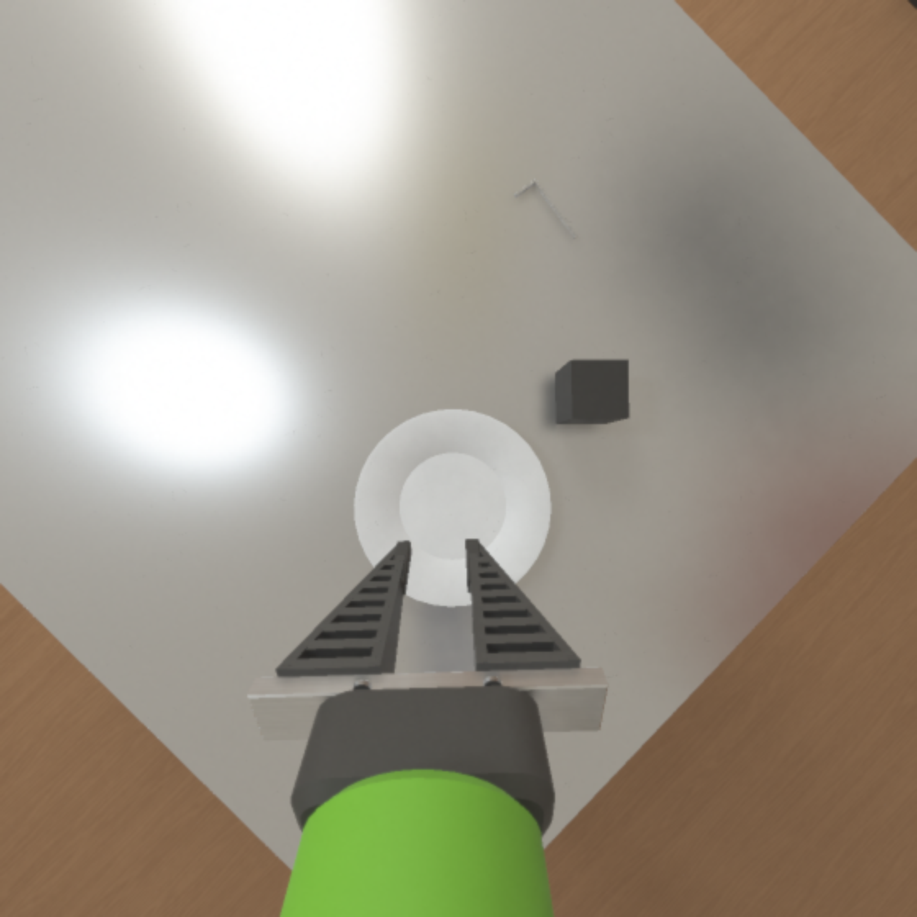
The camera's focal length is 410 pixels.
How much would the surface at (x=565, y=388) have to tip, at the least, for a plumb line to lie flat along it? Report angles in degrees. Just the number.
2
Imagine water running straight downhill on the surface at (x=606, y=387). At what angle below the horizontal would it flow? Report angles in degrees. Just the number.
0
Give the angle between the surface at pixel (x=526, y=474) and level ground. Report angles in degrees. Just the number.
14
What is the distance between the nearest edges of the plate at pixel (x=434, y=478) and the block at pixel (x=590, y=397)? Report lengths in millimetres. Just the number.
31
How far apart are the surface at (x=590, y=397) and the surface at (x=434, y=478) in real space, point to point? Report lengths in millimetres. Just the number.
132
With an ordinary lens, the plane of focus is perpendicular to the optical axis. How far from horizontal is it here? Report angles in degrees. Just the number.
2
